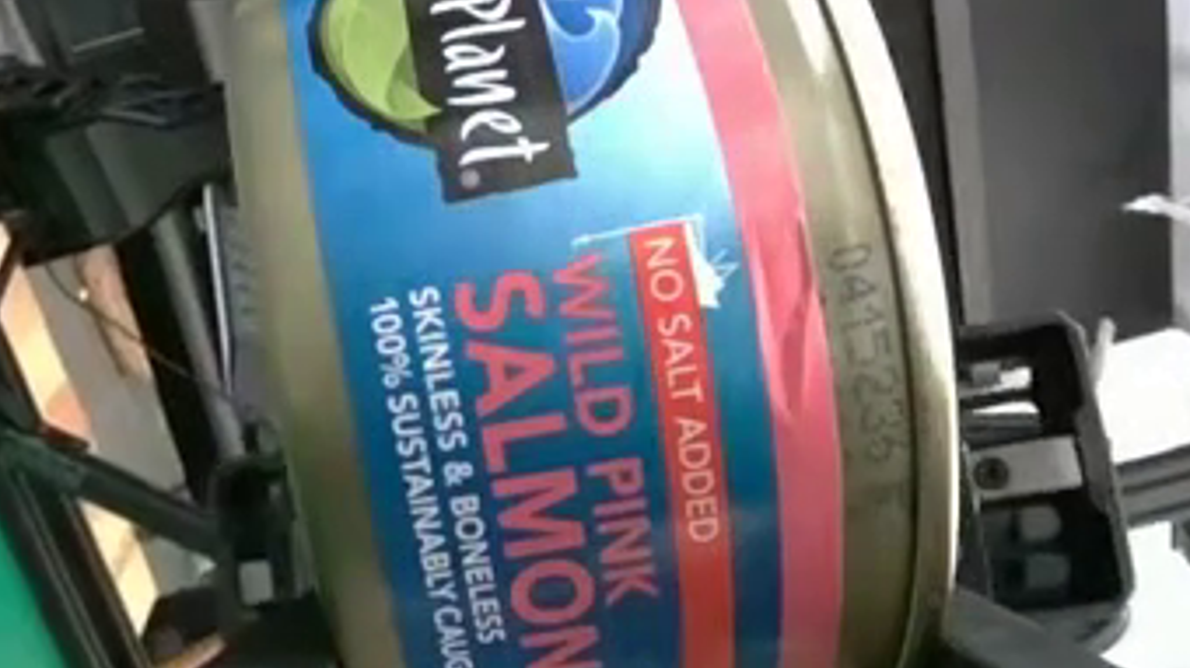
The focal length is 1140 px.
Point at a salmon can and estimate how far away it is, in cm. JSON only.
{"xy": [603, 295], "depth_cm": 7.5}
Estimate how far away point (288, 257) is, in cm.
7.7
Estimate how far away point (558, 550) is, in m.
0.078
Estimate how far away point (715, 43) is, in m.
0.078
